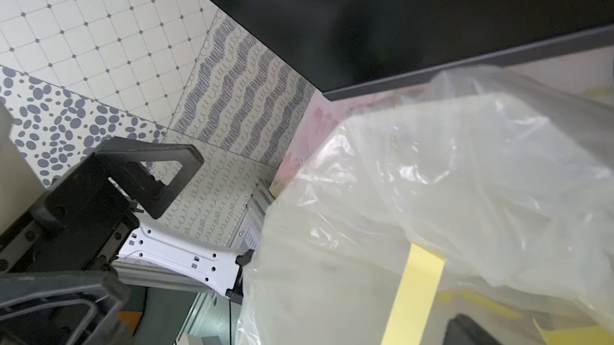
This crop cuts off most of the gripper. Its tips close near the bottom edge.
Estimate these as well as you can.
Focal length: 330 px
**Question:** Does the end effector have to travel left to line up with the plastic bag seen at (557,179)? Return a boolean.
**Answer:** False

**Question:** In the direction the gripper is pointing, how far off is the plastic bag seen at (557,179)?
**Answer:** Estimated 54 millimeters.

